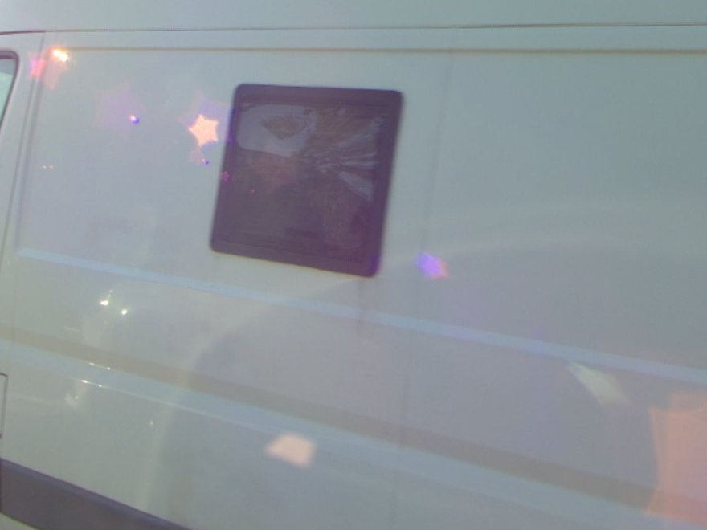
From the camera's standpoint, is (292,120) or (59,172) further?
(59,172)

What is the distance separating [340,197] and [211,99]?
0.52 metres

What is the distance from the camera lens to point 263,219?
2.26 m

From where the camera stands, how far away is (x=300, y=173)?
88.5 inches

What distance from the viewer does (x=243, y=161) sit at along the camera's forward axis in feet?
7.43

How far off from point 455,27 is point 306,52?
44cm

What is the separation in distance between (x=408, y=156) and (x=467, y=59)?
0.93 ft

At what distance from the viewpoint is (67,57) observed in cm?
259

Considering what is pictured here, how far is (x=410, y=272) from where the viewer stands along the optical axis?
82.0 inches

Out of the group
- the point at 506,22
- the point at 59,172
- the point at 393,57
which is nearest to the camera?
the point at 506,22

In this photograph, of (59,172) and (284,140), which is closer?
(284,140)

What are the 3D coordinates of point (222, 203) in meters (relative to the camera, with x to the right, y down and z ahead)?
(-0.38, -0.17, 2.28)

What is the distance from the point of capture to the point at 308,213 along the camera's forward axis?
2.22 meters

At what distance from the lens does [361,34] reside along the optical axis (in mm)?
2164

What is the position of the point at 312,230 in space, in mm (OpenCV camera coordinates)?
(-117, -94, 2171)

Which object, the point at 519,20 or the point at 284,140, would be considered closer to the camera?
the point at 519,20

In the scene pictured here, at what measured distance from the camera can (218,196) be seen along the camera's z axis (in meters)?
2.29

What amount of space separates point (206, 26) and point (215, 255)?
2.25ft

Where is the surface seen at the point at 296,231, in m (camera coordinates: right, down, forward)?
(-0.16, -0.09, 2.20)

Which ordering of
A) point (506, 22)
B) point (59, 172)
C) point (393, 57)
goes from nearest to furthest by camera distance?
point (506, 22) < point (393, 57) < point (59, 172)

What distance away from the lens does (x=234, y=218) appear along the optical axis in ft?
7.40

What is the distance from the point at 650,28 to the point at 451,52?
1.53 ft

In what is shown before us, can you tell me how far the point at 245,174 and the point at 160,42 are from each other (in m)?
0.53
